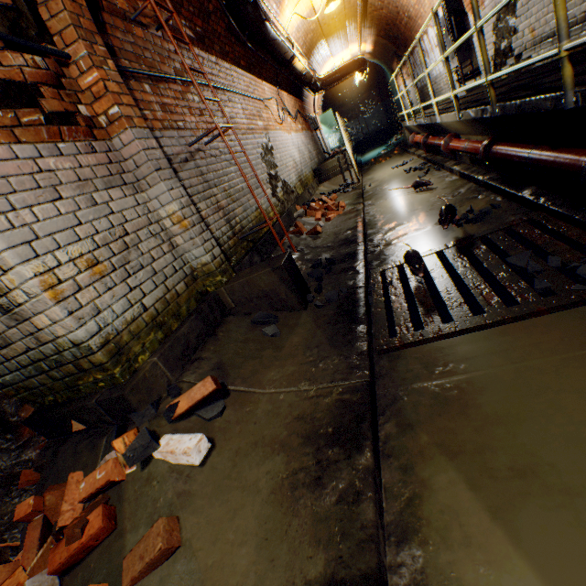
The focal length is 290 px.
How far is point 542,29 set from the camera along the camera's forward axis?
410 cm

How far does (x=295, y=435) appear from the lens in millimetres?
1647

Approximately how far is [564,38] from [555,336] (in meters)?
1.83

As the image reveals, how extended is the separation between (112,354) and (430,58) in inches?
469

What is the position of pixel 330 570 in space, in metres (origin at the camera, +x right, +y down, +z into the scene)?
(0.14, 1.01, 1.06)

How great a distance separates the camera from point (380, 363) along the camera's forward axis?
205cm

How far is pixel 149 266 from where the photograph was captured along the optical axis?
2459mm

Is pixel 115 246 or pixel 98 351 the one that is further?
pixel 115 246

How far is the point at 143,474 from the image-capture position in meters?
1.65

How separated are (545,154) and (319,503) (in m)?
3.20

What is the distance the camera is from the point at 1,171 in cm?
169

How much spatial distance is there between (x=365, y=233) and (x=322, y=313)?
241 cm

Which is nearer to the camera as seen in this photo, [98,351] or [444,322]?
[98,351]

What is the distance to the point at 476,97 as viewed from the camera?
15.6ft

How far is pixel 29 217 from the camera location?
1.76 meters

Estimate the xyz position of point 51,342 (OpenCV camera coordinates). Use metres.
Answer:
(-1.57, 0.32, 1.91)

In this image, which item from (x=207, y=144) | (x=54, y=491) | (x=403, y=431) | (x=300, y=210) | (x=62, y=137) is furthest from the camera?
(x=300, y=210)

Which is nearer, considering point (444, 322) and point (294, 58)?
point (444, 322)

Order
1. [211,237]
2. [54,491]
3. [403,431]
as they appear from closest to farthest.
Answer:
[403,431], [54,491], [211,237]

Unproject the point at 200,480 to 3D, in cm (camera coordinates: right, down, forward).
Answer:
(-48, 98, 153)

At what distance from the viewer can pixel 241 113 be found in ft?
18.2

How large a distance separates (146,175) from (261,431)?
234 centimetres

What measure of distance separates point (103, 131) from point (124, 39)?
130 centimetres
